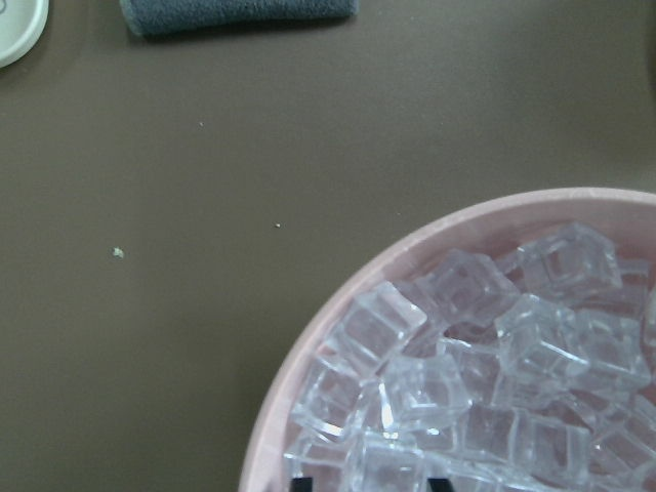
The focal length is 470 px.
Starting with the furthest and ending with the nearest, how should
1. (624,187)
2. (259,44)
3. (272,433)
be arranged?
(259,44)
(624,187)
(272,433)

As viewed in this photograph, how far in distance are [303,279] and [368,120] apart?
0.089 metres

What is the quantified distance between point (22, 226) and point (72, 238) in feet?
0.096

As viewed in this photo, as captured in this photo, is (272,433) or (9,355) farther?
(9,355)

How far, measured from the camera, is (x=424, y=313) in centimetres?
17.5

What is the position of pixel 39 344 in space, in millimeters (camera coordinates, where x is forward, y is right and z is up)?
(245, -150, -52)

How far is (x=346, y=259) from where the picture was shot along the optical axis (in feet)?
0.784

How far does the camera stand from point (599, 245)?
0.162m

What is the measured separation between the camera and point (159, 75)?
256 millimetres

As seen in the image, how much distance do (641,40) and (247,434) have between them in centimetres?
28.1

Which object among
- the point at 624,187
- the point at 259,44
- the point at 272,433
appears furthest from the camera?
the point at 259,44

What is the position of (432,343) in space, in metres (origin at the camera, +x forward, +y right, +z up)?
(0.181, 0.039, -0.038)

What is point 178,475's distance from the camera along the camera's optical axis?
23.3cm

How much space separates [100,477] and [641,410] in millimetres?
244

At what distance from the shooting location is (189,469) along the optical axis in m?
0.233

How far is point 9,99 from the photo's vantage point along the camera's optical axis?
261mm

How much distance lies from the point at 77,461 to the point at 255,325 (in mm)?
113

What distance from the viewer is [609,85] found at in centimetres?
23.9

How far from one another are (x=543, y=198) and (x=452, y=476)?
109 millimetres

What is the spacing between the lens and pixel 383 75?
9.75 inches

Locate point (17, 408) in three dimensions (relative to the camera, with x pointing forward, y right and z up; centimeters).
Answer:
(24.3, -16.0, -8.4)

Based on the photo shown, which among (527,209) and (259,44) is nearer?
(527,209)

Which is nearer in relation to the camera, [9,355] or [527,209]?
[527,209]
